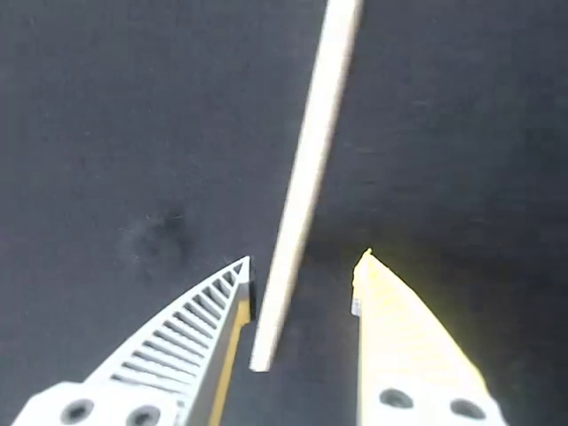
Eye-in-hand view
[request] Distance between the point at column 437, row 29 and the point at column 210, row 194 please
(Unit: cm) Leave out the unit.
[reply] 9.7
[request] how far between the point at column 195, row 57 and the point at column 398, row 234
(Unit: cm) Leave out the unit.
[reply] 10.1
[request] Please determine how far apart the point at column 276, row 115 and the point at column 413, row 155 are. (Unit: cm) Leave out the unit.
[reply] 4.9
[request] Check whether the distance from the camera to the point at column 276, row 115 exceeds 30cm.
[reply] Nope.
